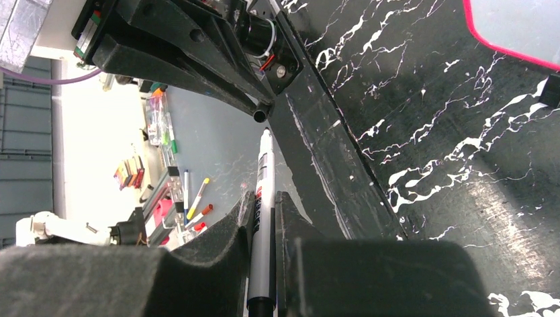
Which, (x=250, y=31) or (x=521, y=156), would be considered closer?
(x=521, y=156)

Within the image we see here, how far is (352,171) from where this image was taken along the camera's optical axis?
1.237 feet

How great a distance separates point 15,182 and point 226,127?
6.367ft

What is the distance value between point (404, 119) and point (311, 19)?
0.721 ft

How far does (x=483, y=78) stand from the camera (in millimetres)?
270

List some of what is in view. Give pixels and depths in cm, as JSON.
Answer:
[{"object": "pen", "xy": [263, 166], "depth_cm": 16.3}]

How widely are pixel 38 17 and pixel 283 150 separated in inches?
14.77

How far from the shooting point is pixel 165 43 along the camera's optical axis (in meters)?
0.194

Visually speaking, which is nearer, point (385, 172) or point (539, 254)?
point (539, 254)

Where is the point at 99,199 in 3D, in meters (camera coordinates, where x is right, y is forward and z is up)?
(-1.253, 2.006, -0.287)

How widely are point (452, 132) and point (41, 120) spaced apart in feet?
8.411

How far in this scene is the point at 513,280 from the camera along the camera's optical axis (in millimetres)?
248

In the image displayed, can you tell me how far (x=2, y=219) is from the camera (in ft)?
5.496

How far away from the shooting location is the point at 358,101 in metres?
0.371

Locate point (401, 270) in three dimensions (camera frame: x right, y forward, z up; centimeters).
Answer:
(1.3, 3.2, -1.2)

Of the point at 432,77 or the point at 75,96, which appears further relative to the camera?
the point at 75,96

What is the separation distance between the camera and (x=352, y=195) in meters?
0.376

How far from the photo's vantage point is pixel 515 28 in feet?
0.697
